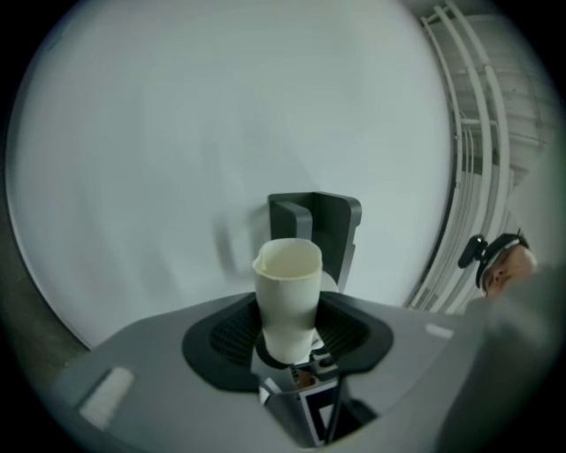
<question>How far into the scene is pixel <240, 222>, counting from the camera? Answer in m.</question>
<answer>0.199</answer>
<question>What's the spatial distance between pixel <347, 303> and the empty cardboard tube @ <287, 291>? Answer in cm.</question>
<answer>3.6</answer>
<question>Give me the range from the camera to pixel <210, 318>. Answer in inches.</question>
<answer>2.1</answer>
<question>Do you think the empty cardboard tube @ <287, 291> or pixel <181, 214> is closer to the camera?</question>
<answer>empty cardboard tube @ <287, 291></answer>
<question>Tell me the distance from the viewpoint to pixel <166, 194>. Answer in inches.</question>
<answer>6.0</answer>
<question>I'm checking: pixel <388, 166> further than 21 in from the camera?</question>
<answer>no</answer>
